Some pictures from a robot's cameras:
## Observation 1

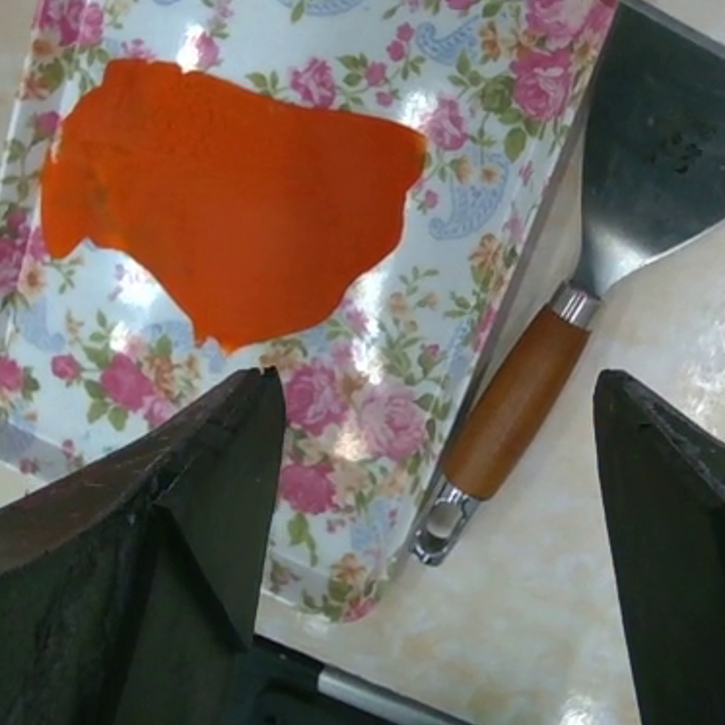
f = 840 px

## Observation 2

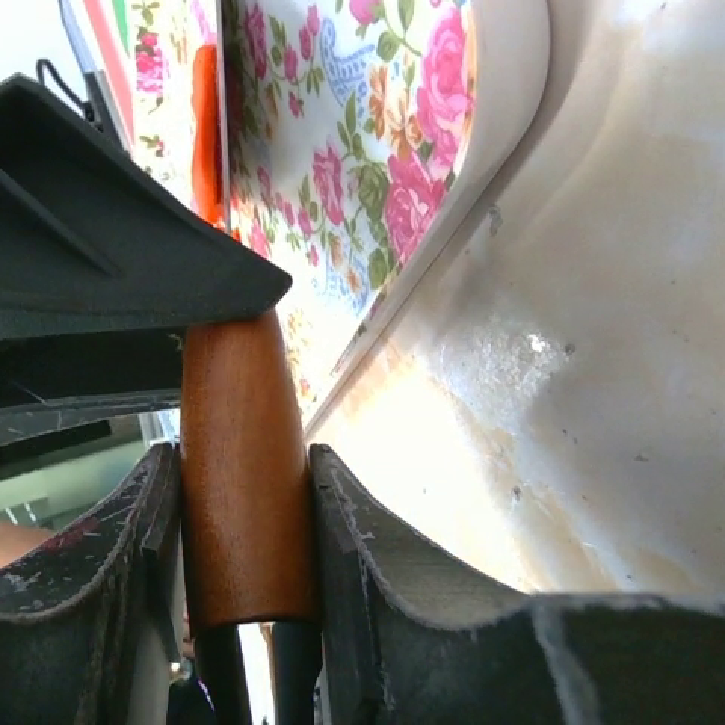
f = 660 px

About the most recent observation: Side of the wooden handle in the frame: left.
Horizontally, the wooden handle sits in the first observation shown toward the right.
